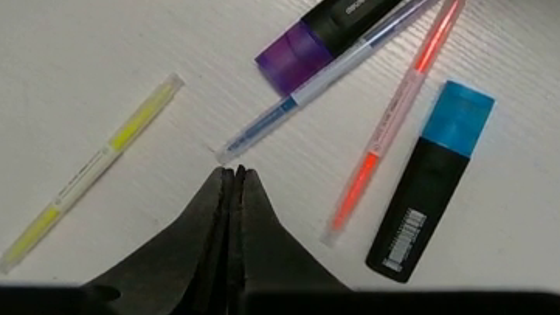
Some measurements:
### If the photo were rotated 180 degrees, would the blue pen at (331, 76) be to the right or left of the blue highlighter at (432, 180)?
right

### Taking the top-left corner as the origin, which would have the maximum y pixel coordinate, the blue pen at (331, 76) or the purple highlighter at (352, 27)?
the blue pen

